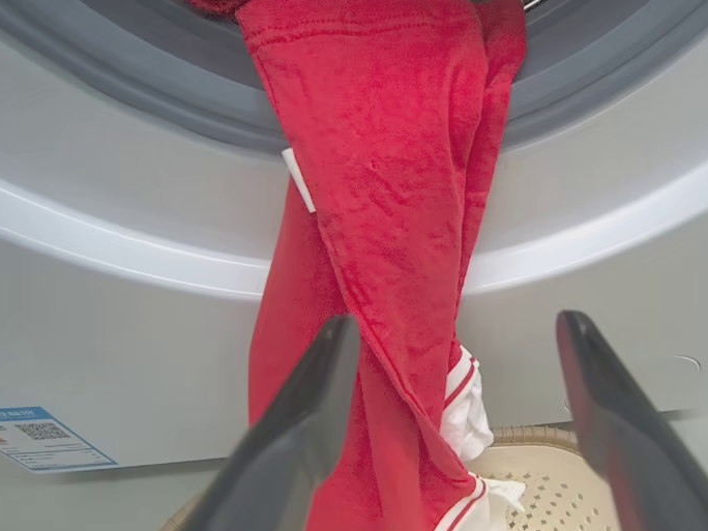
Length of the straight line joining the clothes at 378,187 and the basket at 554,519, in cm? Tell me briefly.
25.4 cm or so.

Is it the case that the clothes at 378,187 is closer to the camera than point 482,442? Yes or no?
yes

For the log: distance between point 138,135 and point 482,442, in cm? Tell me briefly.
approx 21.0 cm

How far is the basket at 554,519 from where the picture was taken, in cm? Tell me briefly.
It's 29.9 cm away.

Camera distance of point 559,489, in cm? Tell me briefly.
The camera is 28.0 cm from point 559,489.

